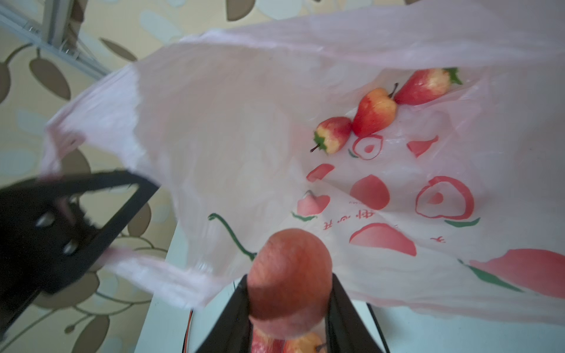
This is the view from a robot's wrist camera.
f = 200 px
Q: How far is the surface at column 161, row 295 from the small round pinkish-red fake cherry at pixel column 289, row 275? Reply in plain English.
A: Taking depth into account, the surface at column 161, row 295 and the small round pinkish-red fake cherry at pixel column 289, row 275 are 124mm apart.
Q: In this photo, does the small round pinkish-red fake cherry at pixel column 289, row 275 lie less than 60mm from the point the shot was taken from? Yes or no?
A: No
Q: From the camera, how far is the surface at column 143, row 245? Reply in plain English.
A: The surface at column 143, row 245 sits 610mm from the camera.
Q: Could you estimate how far the surface at column 106, row 188 is from the camera? Reply in plain English.
A: From where the picture was taken, the surface at column 106, row 188 is about 139mm away.
Q: Would you say the surface at column 161, row 295 or the surface at column 320, row 281 is farther from the camera? Reply in plain English.
A: Comparing how far the surface at column 161, row 295 and the surface at column 320, row 281 are from the camera, the farther is the surface at column 161, row 295.
Q: Is the surface at column 301, row 238 nearer than 40mm to the camera or not? Yes or no?
A: No
